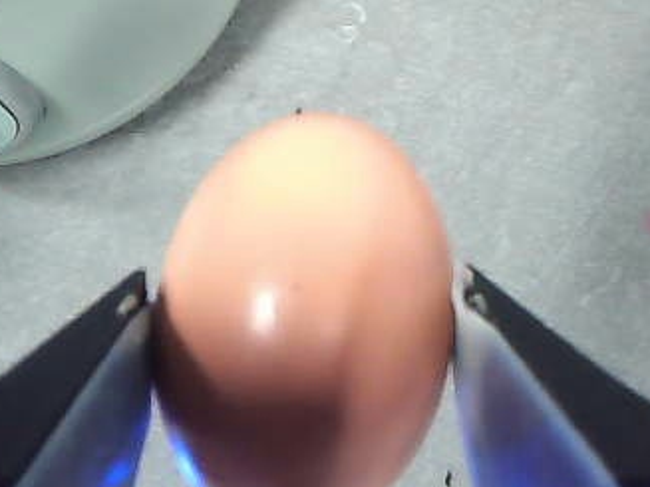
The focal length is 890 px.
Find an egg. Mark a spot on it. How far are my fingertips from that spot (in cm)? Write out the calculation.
Where the fingertips would meet: at (303, 293), depth ≈ 13.4 cm
Egg: at (303, 307), depth ≈ 10.7 cm
Forward = object depth − fingertip depth = 10.7 − 13.4 = -2.7 cm
Right of the fingertips ≈ 0.0 cm
Down from the fingertips ≈ -0.4 cm
Total distance = √(forward² + right² + down²) = √((-2.7)² + 0.0² + (-0.4)²) = 2.7 cm
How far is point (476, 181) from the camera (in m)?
0.39
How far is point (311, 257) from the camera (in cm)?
10.9
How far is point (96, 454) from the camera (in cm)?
9.9
